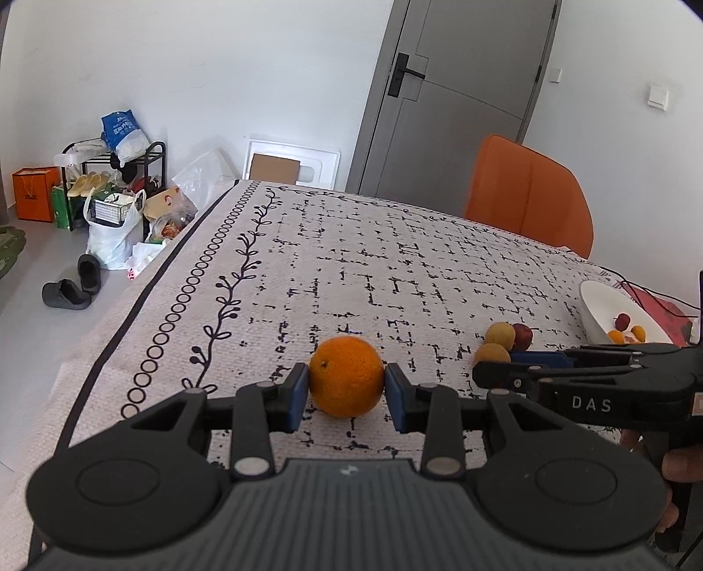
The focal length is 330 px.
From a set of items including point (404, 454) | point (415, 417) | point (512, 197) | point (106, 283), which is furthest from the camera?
point (106, 283)

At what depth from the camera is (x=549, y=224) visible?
2.601 ft

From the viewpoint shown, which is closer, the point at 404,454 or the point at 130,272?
the point at 404,454

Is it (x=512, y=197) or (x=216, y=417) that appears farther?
(x=512, y=197)

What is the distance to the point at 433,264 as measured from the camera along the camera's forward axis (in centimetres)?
34.2

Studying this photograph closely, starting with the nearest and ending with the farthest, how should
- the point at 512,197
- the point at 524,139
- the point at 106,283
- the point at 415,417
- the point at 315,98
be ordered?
1. the point at 415,417
2. the point at 512,197
3. the point at 106,283
4. the point at 315,98
5. the point at 524,139

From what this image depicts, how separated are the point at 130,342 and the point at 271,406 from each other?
0.133 m

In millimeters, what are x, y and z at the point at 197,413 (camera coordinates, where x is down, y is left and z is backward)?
(33, 42, -79)

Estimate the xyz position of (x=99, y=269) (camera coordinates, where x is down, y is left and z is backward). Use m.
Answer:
(-0.113, 1.166, -1.203)

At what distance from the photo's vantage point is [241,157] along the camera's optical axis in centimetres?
152.9

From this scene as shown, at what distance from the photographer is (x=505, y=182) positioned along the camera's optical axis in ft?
2.308

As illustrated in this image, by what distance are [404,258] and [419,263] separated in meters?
0.017

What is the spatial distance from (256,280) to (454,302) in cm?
17.3

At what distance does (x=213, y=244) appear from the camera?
27.8cm

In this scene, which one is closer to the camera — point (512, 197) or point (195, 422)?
point (195, 422)

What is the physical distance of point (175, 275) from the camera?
9.09 inches

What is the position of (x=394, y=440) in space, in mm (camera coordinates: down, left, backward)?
(81, -25, -166)

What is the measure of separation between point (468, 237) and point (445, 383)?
0.926 feet

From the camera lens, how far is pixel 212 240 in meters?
0.283

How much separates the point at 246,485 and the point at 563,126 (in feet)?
5.769

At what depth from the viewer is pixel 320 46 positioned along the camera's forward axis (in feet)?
4.017

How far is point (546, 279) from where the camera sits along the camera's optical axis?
39.1 cm

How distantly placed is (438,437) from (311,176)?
1663 millimetres
